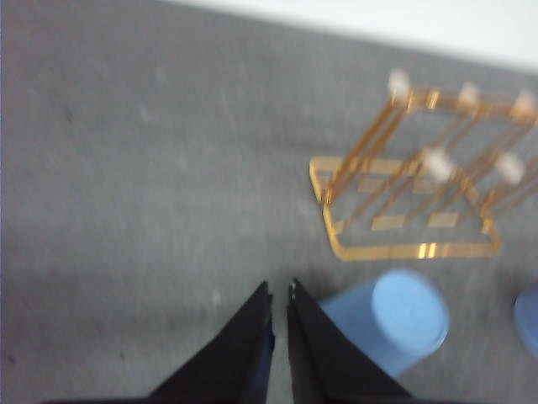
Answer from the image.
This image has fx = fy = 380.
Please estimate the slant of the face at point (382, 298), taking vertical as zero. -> about 83°
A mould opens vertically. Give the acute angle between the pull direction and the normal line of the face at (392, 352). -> about 79°
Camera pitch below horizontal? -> about 52°
